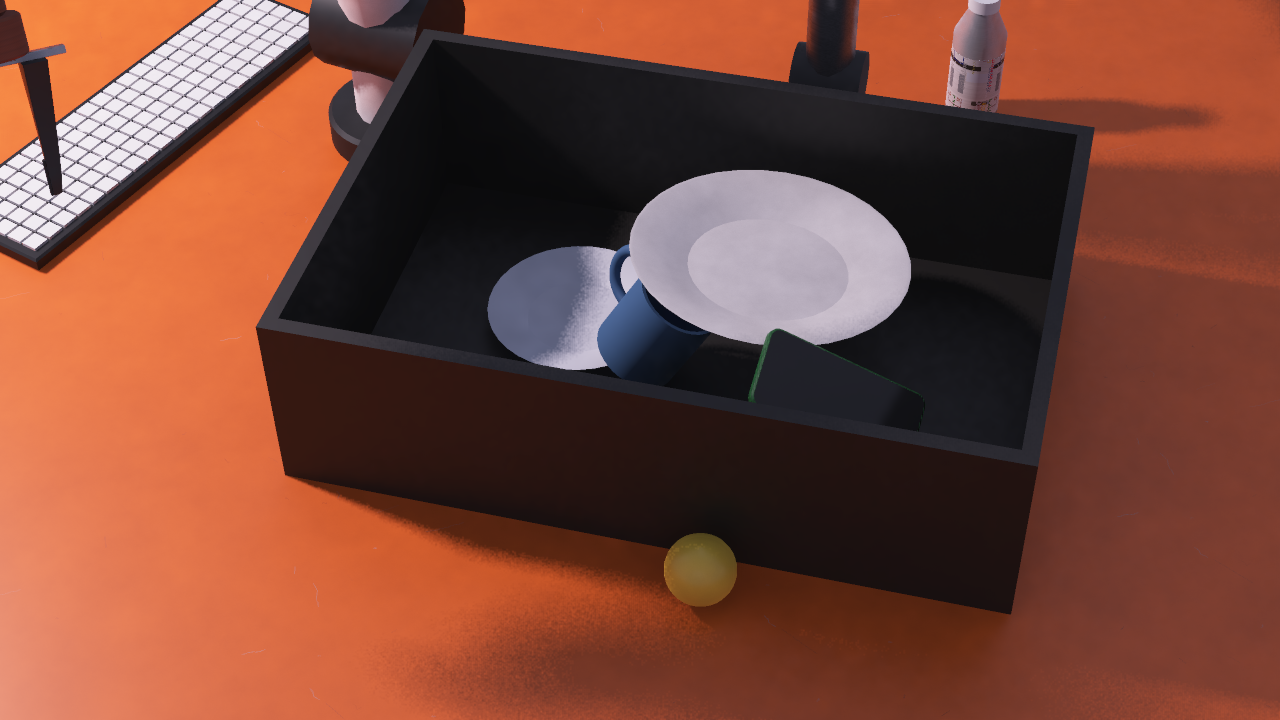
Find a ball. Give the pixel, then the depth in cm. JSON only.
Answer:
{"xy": [700, 569], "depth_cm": 156.8}

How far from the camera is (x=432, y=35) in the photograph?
6.090 feet

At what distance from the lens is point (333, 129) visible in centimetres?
198.8

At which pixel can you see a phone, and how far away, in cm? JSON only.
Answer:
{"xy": [830, 385], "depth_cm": 163.1}

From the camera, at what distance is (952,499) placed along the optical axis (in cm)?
152.4

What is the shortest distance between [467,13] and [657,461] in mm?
764

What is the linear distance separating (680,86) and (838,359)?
32.3cm

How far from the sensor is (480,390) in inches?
61.97

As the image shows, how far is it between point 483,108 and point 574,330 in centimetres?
23.4

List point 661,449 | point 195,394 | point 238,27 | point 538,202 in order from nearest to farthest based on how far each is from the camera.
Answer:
point 661,449 < point 195,394 < point 538,202 < point 238,27

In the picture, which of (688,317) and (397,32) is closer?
(688,317)

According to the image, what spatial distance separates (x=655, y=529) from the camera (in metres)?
1.635

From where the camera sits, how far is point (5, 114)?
2058 mm

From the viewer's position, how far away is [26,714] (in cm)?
154.2

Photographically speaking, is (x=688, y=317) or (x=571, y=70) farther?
(x=571, y=70)

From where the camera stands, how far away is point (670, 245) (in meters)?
1.742

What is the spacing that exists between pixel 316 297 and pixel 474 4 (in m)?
0.611

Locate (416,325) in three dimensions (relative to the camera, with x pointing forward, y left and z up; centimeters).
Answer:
(183.0, 19.8, 3.1)

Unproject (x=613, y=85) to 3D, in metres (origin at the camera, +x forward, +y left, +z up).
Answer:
(1.836, 0.024, 0.244)
